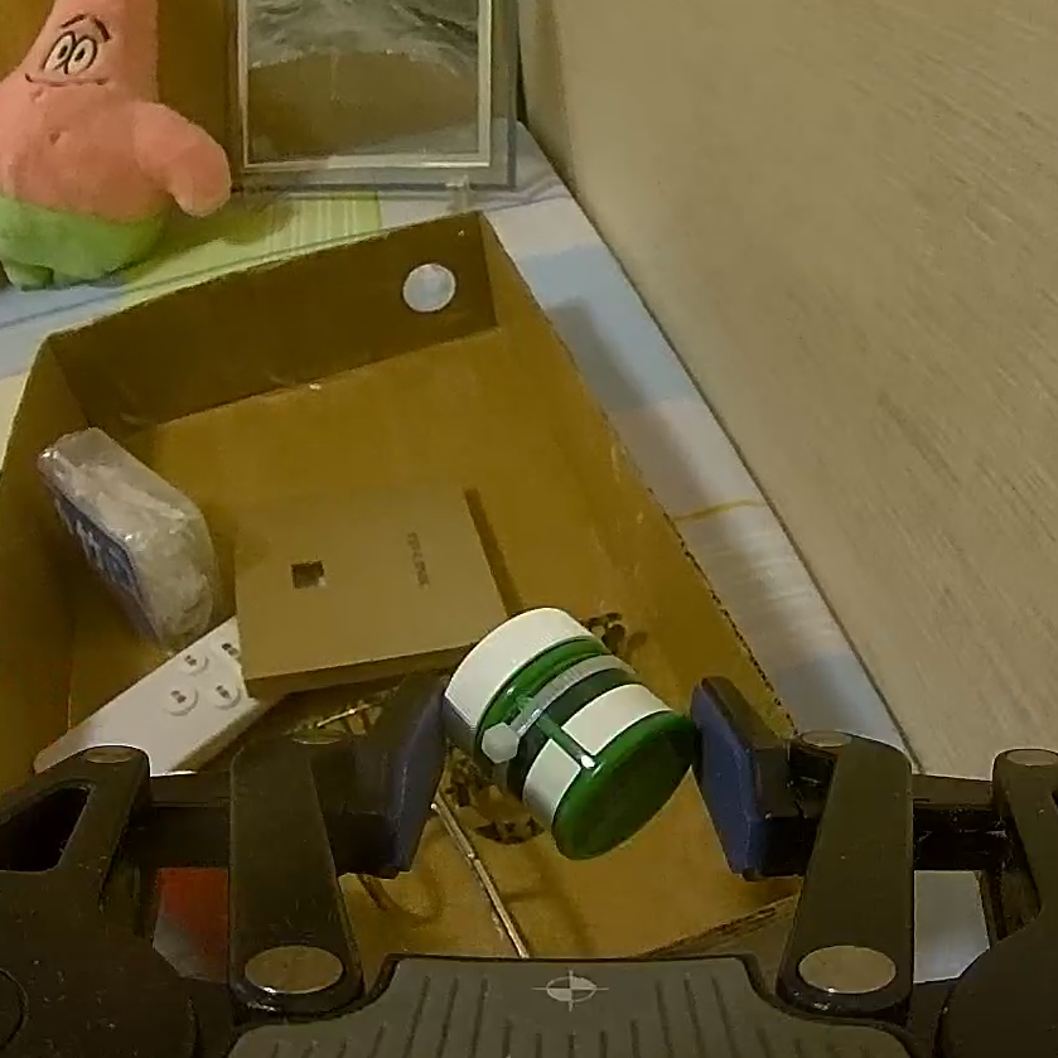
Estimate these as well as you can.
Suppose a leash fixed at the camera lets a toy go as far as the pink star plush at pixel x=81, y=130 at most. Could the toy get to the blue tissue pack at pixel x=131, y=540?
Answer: Yes
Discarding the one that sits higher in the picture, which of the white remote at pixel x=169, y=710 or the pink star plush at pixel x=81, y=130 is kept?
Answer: The white remote
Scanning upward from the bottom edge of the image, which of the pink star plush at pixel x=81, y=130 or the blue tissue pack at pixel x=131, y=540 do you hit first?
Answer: The blue tissue pack
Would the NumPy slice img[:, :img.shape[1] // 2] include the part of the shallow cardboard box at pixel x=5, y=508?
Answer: Yes
